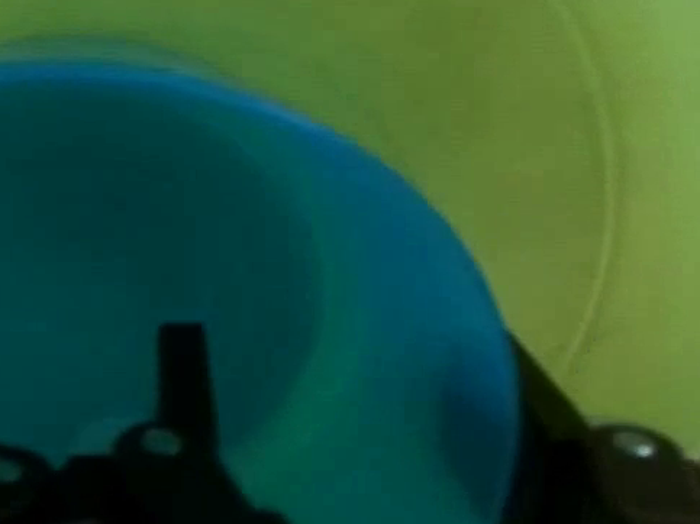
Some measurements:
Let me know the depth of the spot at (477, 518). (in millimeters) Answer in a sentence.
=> The spot at (477, 518) is at a depth of 160 millimeters.
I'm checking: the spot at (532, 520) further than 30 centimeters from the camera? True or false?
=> False.
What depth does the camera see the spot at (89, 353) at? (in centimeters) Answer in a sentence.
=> The distance between the lens and the spot at (89, 353) is 18.3 centimeters.
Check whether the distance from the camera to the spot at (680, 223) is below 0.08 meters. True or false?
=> False.
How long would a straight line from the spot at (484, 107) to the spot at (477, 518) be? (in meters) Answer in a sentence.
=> Taking depth into account, the spot at (484, 107) and the spot at (477, 518) are 0.064 meters apart.
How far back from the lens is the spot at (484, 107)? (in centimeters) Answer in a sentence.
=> From the viewpoint of this photo, the spot at (484, 107) is 17.7 centimeters away.
